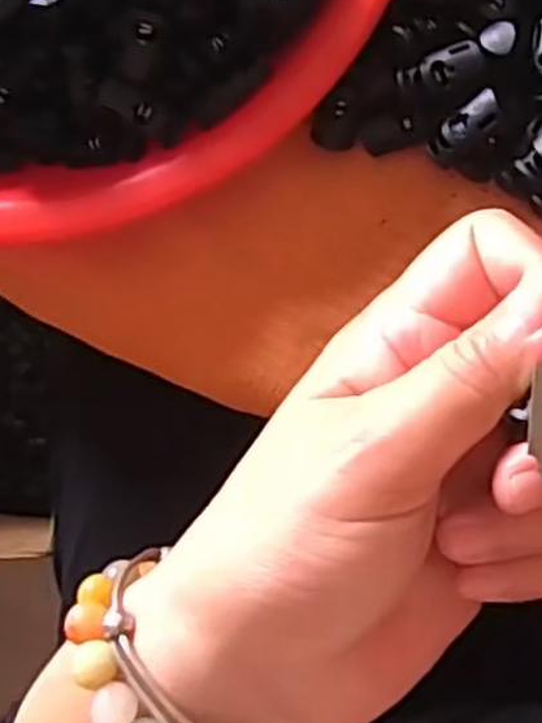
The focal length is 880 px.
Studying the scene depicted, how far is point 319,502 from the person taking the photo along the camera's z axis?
0.589 ft

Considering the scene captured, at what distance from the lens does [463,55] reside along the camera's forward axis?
25.6cm

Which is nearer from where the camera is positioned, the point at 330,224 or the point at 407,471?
the point at 407,471

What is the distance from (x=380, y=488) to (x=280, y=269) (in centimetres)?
11.7

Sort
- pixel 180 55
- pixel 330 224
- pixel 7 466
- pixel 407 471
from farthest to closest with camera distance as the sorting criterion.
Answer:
pixel 7 466
pixel 330 224
pixel 180 55
pixel 407 471

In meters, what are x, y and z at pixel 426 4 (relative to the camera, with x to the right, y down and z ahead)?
(0.049, -0.112, 0.263)

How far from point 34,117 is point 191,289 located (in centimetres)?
7.0

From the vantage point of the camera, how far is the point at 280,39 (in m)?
0.259

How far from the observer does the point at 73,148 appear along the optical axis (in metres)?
0.274

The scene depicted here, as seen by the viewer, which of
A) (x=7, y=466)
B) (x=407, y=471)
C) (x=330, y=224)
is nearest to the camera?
(x=407, y=471)

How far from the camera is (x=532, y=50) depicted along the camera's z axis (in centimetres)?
25.7

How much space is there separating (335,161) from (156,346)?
8.3 cm

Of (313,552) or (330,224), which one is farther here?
(330,224)

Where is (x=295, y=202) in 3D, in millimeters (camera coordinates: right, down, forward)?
(8, -51, 277)

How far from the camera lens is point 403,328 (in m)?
0.200

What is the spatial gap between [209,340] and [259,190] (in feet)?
0.165

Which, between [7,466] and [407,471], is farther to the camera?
[7,466]

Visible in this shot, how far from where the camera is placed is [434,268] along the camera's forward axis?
0.202 meters

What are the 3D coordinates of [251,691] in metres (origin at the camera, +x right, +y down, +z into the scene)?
(-0.003, 0.070, 0.200)

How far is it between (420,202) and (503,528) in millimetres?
121

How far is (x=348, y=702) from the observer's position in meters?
0.205

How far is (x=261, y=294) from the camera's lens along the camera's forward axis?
0.279m

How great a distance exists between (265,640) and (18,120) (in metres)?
0.170
